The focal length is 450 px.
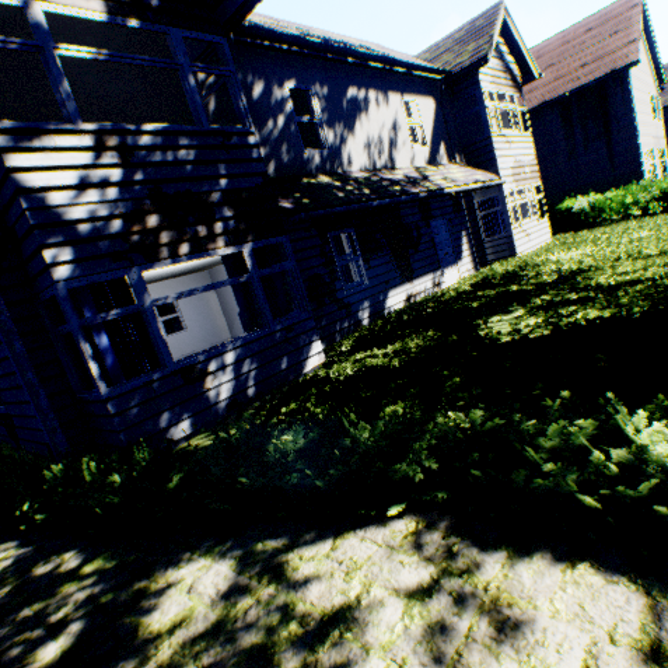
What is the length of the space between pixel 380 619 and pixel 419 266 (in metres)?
12.0

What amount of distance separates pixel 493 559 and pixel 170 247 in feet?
19.8

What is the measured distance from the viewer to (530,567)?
120 inches

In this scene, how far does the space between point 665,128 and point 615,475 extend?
55620mm

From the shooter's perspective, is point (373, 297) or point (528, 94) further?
point (528, 94)

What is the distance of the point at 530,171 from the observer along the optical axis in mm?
18539

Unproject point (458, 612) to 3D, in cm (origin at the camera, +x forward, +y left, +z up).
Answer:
(282, -81, -182)

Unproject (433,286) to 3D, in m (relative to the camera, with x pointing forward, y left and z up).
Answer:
(14.47, -3.18, 1.50)

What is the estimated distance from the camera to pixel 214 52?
839 cm

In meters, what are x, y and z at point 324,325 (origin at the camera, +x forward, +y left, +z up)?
(10.74, 0.24, 0.18)

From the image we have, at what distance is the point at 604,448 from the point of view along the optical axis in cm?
350

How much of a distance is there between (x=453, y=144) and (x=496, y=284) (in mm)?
6662

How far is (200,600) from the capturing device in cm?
355

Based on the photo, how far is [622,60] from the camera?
23508 millimetres

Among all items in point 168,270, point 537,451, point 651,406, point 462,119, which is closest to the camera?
point 537,451

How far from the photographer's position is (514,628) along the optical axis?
2629mm

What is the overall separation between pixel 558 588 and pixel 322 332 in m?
8.21

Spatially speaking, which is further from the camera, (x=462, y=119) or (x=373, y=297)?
(x=462, y=119)

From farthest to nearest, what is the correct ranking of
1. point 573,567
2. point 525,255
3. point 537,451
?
point 525,255
point 537,451
point 573,567

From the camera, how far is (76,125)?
620 centimetres

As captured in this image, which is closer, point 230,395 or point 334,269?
point 230,395

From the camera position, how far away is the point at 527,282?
1185 cm

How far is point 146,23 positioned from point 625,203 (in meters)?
22.6
